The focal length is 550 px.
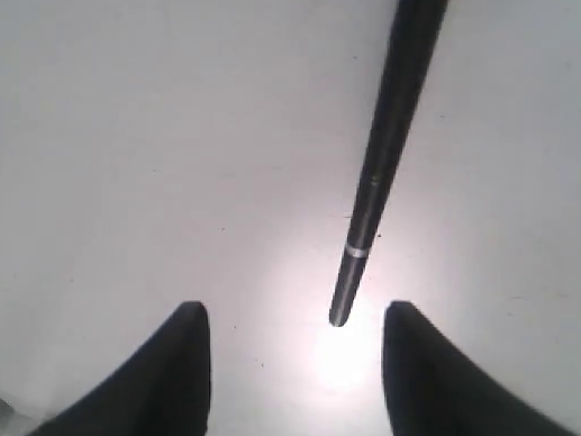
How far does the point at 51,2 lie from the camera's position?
0.597ft

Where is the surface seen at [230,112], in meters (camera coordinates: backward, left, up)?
(-0.199, 0.022, 0.038)

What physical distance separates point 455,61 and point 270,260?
0.144m

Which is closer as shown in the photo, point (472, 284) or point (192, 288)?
point (472, 284)

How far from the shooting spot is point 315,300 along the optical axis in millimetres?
293

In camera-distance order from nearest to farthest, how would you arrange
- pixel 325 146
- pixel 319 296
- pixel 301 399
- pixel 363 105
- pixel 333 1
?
1. pixel 333 1
2. pixel 363 105
3. pixel 325 146
4. pixel 319 296
5. pixel 301 399

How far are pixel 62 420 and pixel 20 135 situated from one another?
0.206m

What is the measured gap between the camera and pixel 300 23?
161 millimetres

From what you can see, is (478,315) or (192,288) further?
(192,288)

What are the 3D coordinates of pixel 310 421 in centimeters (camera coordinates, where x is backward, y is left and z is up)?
(-44.4, -1.6, -15.9)

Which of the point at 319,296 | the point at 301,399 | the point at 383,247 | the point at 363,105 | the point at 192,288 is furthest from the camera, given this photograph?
the point at 301,399

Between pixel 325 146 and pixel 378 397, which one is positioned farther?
pixel 378 397

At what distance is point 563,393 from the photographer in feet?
0.970

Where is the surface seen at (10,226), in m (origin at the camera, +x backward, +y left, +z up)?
(-0.328, 0.164, -0.005)

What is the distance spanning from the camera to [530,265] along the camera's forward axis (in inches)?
8.75

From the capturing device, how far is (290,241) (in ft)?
0.837

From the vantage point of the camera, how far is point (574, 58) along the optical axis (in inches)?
5.84

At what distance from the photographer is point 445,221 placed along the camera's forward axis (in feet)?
0.706

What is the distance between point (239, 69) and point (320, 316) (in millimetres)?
164

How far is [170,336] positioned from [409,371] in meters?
0.048

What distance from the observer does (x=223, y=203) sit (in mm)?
247

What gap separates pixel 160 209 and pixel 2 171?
0.086 m

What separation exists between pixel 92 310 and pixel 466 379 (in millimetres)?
353
